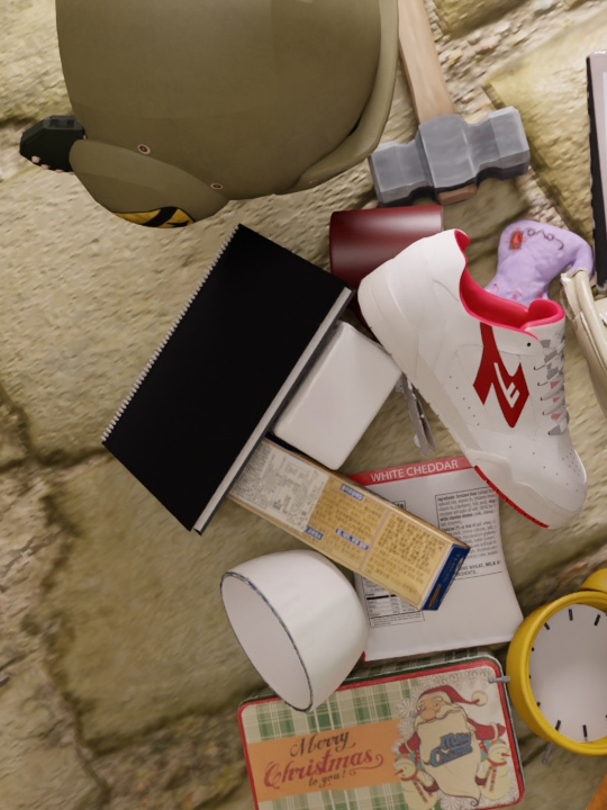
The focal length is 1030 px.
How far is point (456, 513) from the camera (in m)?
0.767
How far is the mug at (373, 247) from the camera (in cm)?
78.0
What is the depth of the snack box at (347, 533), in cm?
76.2
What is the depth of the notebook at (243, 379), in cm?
77.4
